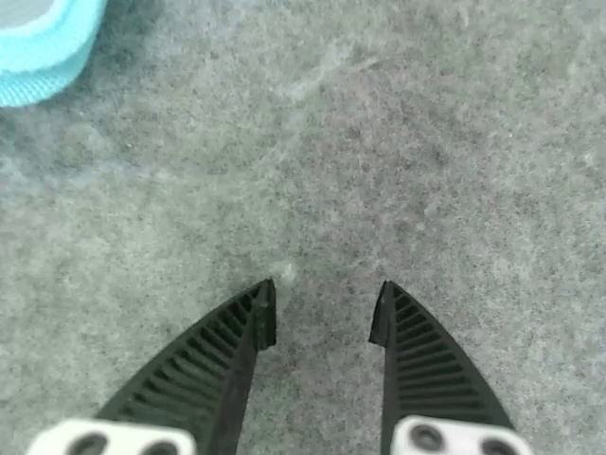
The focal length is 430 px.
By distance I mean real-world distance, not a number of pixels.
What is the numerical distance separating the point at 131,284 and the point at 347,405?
75mm

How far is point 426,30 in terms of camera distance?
0.148 metres

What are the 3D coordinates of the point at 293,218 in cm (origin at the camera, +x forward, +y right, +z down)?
(13.5, -0.6, -0.3)

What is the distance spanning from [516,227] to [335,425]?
0.089 metres

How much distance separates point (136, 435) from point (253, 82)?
10.5cm

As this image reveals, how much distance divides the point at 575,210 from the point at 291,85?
0.108 m

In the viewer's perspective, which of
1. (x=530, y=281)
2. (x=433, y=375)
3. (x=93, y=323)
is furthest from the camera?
(x=530, y=281)

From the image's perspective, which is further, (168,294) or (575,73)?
(575,73)

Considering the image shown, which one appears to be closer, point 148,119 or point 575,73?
point 148,119

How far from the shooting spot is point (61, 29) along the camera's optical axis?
106 mm

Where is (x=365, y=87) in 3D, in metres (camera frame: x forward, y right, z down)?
(0.142, 0.018, -0.047)

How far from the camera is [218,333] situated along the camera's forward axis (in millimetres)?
105

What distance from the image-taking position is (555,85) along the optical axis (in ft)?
0.503

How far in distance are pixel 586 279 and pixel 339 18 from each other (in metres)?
0.123

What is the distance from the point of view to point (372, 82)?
14.3 centimetres

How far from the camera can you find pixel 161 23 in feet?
0.441

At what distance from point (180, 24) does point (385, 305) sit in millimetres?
107

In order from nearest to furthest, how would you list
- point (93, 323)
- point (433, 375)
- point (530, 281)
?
point (433, 375) < point (93, 323) < point (530, 281)

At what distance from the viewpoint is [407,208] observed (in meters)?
0.141

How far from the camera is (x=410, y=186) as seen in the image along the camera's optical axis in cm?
14.2

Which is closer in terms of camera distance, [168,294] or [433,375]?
[433,375]

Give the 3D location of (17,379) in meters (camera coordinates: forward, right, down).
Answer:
(0.121, -0.083, 0.043)

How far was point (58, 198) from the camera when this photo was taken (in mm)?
126
